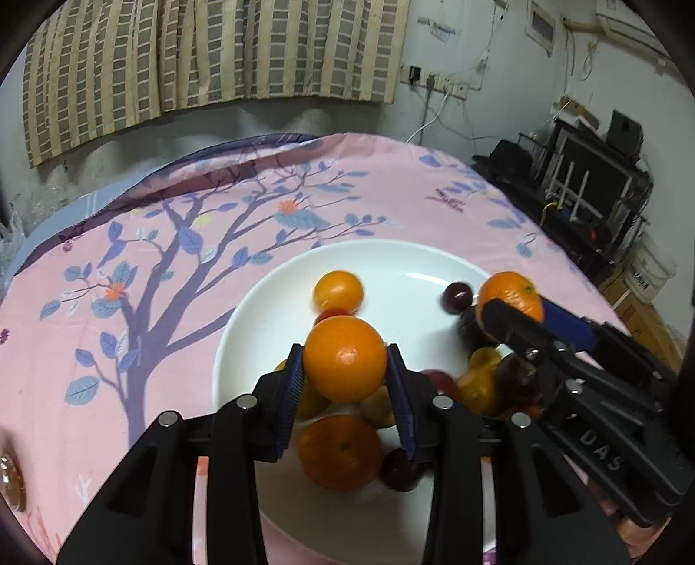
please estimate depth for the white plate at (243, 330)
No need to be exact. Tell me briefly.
Depth: 17 centimetres.

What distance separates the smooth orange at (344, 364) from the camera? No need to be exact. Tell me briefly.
Roughly 10 centimetres from the viewpoint.

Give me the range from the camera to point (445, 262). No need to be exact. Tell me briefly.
Looks like 24 centimetres.

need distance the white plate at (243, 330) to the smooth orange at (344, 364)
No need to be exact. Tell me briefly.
Roughly 9 centimetres in a straight line.

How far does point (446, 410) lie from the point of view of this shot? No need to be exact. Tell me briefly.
Roughly 7 centimetres from the viewpoint.

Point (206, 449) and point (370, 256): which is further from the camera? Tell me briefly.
I think point (370, 256).

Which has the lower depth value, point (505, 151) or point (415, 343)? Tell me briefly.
Point (415, 343) sits closer.

